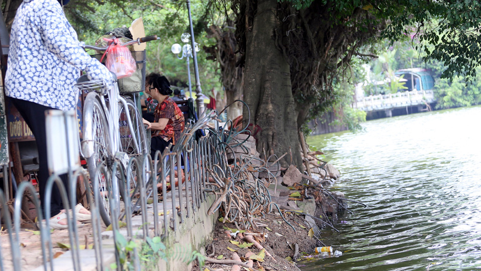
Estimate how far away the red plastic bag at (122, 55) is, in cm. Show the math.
Edges: (108, 47), (134, 72)
True size ~ 27.4 cm
Size in the image = sqrt((134 - 108)**2 + (72 - 47)**2) = 36 px
Focal length ~ 510 px
Distance from the camera = focal length * true size / size in the image = 510 * 27.4 / 36 = 388.2 cm
